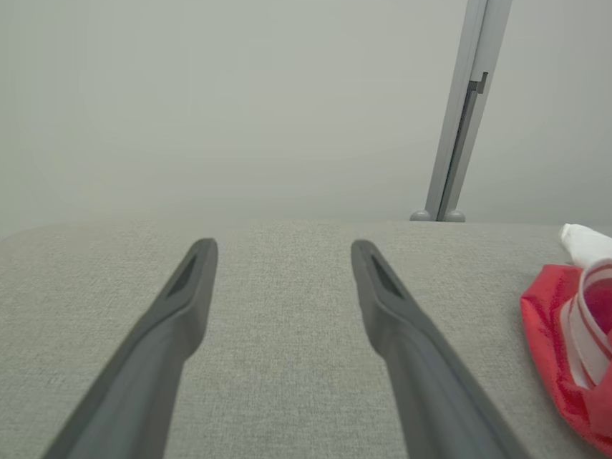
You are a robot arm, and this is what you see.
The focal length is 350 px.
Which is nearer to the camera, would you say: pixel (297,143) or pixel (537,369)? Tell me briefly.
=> Pixel (537,369), it seems.
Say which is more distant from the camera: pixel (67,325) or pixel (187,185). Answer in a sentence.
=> Pixel (187,185) is the farther one.
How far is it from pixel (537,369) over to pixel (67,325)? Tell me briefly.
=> roughly 0.320 m
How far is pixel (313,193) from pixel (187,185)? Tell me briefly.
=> Close to 0.251 m.
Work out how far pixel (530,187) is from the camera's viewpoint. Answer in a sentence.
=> The camera is 0.687 m from pixel (530,187).
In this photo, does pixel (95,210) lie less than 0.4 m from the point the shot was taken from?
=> no
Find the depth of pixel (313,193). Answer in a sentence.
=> The depth is 0.696 m.
